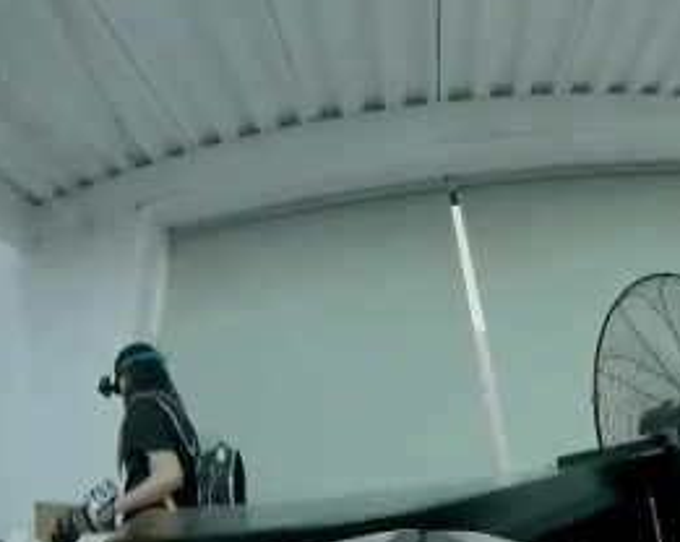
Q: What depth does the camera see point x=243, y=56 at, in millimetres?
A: 1863 mm
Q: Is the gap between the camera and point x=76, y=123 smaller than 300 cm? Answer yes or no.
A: Yes
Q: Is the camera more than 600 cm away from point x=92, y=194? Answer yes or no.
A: No
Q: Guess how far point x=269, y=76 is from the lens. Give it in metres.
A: 1.977 m
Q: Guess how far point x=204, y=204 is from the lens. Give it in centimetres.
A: 237.3 cm
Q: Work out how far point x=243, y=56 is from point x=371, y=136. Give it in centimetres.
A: 75.7 cm
